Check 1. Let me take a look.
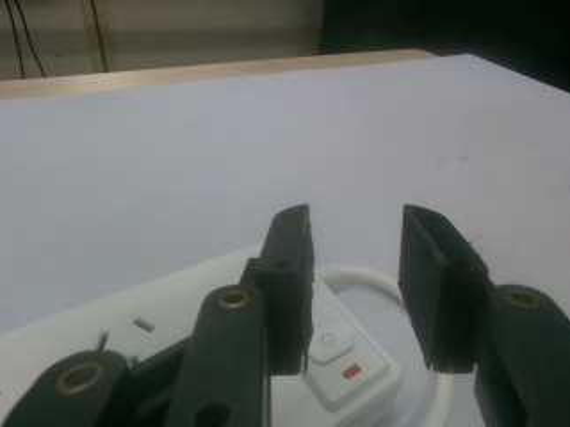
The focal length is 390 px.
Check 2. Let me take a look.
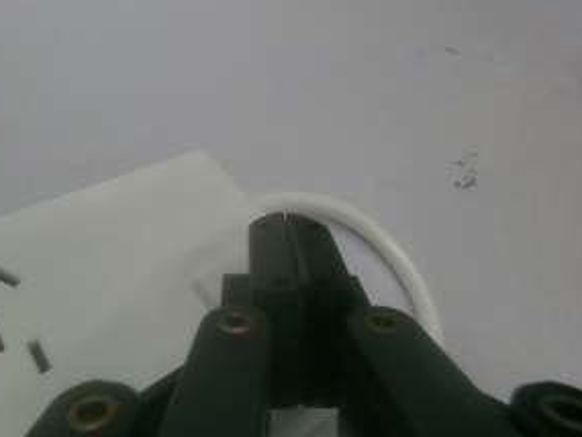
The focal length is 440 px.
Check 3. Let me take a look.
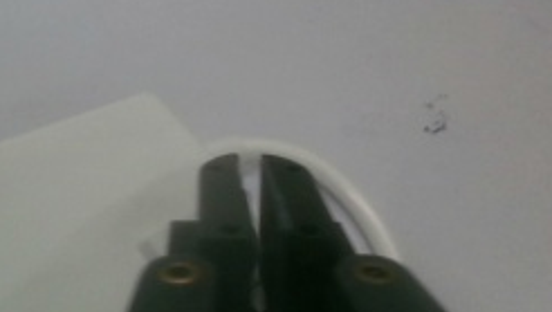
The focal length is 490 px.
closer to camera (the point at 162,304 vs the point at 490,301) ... The point at 162,304
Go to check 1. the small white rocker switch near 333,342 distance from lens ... 0.138 m
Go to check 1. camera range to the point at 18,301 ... 0.174 m
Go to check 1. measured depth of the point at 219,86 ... 0.389 m
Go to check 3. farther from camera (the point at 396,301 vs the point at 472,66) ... The point at 472,66
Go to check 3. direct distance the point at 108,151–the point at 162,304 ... 0.070 m
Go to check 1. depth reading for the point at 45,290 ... 0.179 m
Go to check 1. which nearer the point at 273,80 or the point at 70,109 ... The point at 70,109
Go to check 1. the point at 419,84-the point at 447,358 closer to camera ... The point at 447,358
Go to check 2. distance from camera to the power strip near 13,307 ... 0.093 m
